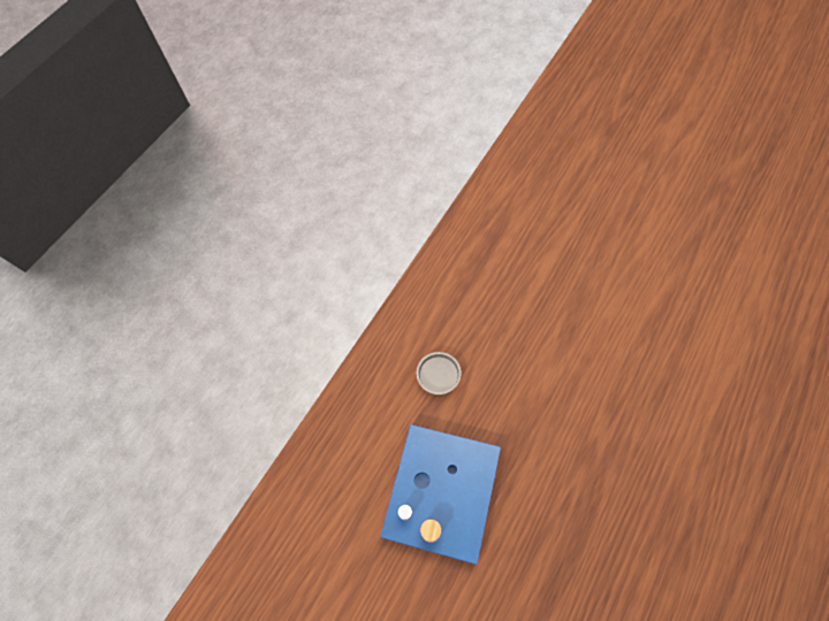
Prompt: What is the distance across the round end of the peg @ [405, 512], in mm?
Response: Roughly 16 mm

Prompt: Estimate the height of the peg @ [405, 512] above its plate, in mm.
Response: Roughly 22 mm

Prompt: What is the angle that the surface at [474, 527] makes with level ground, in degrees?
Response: Roughly 0 deg

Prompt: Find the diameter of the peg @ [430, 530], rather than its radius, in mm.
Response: Roughly 25 mm

